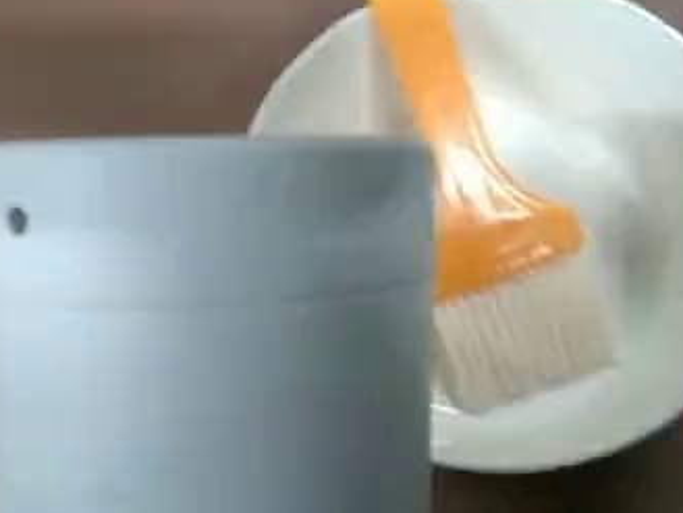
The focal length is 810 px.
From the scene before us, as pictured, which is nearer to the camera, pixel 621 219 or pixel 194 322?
pixel 194 322

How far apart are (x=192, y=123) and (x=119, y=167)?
178mm

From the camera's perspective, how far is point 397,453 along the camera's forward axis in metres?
0.093

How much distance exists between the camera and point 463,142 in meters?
0.196

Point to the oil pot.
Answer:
(198,420)

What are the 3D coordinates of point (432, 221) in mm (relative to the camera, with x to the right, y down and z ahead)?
(11, -4, 95)

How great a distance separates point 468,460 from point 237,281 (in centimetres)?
11.3

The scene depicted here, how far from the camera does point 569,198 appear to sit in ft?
0.692

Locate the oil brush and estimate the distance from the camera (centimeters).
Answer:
(414,5), 19.4 centimeters

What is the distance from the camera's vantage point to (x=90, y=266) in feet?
0.251

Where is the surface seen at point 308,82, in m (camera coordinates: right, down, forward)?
(-0.008, -0.043, 0.200)

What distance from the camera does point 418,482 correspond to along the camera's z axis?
0.323 ft

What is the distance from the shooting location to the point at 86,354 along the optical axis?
0.078 m

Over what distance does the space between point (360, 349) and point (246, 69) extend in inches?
7.19

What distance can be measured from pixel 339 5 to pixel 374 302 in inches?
7.43

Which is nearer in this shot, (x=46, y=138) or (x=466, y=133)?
(x=466, y=133)

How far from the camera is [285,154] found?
0.254 ft

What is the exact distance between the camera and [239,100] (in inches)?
9.79
